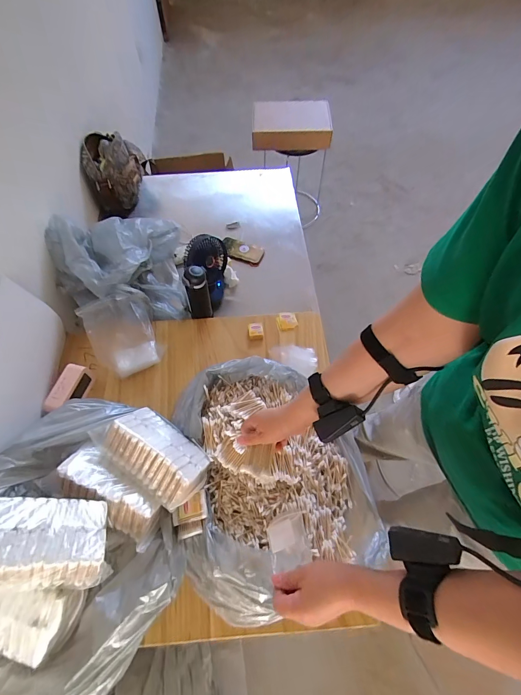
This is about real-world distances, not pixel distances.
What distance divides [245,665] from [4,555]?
97.6cm

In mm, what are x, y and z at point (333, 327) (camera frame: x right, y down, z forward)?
(369, -105, 1692)

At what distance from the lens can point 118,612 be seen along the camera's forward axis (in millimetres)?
529

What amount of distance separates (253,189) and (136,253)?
1.380 meters

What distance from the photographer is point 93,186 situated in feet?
4.034

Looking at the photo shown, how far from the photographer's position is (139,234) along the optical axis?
1042mm

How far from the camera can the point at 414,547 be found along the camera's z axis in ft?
1.215

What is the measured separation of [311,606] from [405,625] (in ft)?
0.342

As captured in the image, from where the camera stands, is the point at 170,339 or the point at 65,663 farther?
the point at 170,339

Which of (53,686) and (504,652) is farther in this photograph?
(53,686)

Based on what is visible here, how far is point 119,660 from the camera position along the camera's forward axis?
54.1cm

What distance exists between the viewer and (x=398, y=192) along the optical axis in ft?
7.059

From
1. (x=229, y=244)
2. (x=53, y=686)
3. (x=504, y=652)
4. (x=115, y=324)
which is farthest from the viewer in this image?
(x=229, y=244)

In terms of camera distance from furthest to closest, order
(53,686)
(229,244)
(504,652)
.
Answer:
(229,244), (53,686), (504,652)

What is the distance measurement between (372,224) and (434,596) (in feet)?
6.611

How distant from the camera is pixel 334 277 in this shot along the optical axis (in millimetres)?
1889

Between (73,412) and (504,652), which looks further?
(73,412)

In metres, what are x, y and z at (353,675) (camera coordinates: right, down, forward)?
(0.301, 1.065, 1.056)

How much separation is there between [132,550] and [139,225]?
0.918 metres

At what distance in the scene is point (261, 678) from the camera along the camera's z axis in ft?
3.365

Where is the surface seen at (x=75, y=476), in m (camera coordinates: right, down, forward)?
(-0.351, 0.242, 0.609)

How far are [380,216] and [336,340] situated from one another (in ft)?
3.085

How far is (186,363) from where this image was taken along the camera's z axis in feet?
3.215
